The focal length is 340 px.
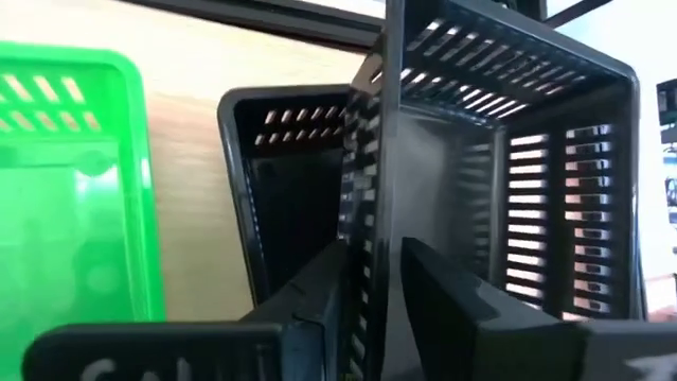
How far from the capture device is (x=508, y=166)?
0.629ft

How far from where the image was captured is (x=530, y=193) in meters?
0.182

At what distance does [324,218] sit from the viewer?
0.191 m

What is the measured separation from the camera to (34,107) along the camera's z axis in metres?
0.123

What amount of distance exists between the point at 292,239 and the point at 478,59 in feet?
0.395

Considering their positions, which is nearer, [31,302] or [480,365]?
[480,365]

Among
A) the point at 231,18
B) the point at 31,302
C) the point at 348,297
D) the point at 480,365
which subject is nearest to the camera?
the point at 480,365

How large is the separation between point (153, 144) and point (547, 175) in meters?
0.196

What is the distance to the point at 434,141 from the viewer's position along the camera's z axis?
0.564ft

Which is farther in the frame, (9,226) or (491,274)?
(491,274)

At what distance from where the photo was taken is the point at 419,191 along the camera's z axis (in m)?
0.166

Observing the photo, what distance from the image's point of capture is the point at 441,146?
6.84 inches

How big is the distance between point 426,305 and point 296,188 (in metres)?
0.117

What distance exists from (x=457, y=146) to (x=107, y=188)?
16.7 cm

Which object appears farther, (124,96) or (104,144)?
(104,144)

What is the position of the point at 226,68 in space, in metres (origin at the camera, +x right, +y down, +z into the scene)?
(-0.057, -0.062, 0.176)

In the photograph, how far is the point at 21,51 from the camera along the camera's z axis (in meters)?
0.098

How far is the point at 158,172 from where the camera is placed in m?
0.158

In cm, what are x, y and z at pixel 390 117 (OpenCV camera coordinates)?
(1.4, -1.9, 9.1)

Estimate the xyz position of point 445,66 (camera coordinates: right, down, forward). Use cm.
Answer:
(4.3, -5.0, 13.8)

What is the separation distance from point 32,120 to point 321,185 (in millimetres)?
126

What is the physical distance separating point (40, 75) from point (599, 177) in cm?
22.0

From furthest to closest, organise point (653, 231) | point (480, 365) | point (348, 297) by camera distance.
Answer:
point (653, 231) → point (348, 297) → point (480, 365)
